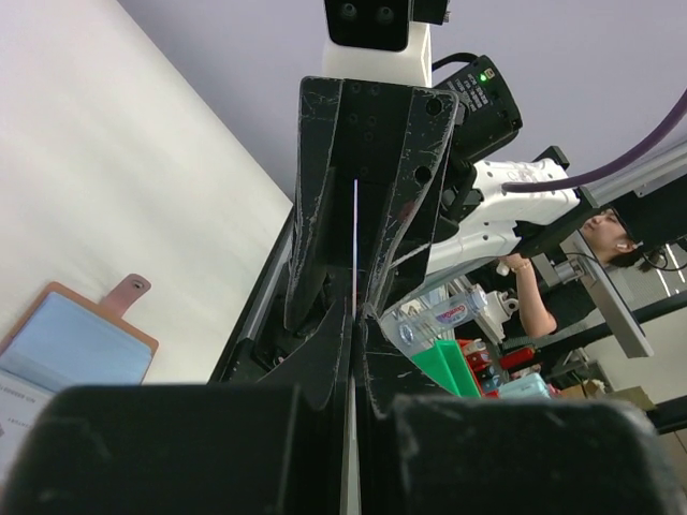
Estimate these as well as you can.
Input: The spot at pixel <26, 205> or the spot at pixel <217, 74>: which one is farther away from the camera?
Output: The spot at pixel <217, 74>.
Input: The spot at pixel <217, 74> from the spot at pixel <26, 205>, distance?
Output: 44.4 centimeters.
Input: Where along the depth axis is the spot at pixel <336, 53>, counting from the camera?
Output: 21.9 centimeters.
